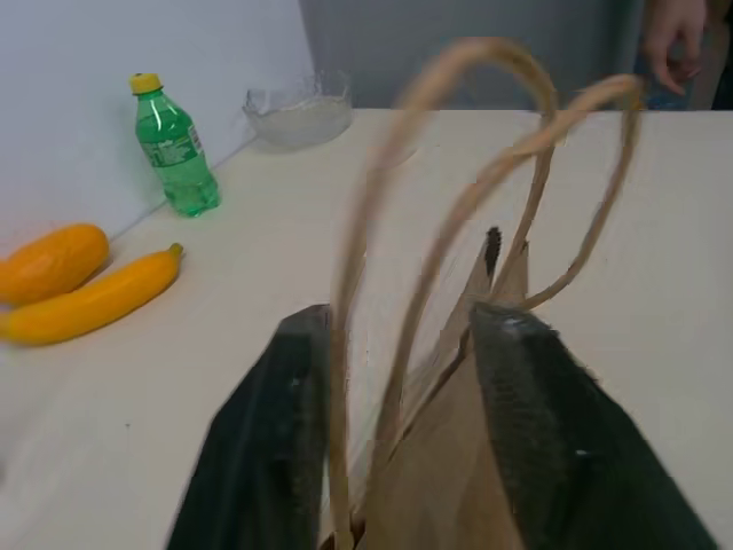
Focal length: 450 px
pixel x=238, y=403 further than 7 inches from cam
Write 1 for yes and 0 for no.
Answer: 0
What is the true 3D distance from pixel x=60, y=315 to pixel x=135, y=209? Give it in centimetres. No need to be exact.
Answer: Around 21 centimetres.
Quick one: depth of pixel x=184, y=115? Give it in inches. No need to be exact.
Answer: Approximately 20 inches.
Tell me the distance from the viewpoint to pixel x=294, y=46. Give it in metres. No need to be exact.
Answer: Pixel x=294, y=46 sits about 0.78 metres away.
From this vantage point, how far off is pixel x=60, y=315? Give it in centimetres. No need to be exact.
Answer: 39 centimetres, roughly.
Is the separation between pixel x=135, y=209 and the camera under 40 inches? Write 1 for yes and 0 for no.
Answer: 1
